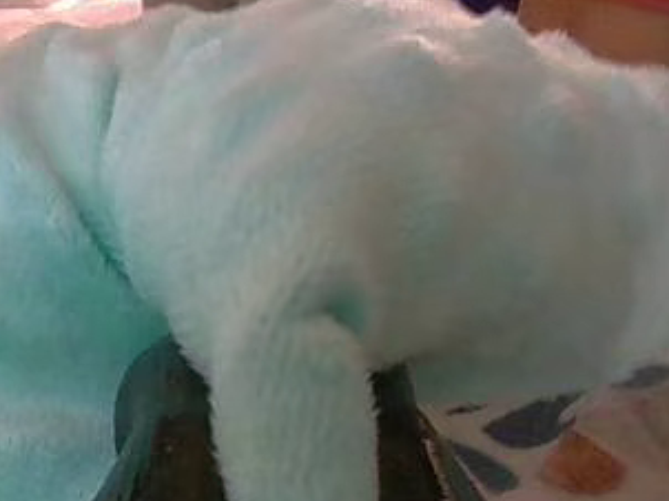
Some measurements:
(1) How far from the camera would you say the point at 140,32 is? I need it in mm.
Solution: 121 mm
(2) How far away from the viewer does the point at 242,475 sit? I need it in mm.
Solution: 63 mm
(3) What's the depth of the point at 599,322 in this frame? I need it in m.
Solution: 0.126 m
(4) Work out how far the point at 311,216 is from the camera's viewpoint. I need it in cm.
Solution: 7.5 cm
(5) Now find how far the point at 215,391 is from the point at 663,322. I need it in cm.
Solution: 9.0 cm
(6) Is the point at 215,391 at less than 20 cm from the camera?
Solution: yes
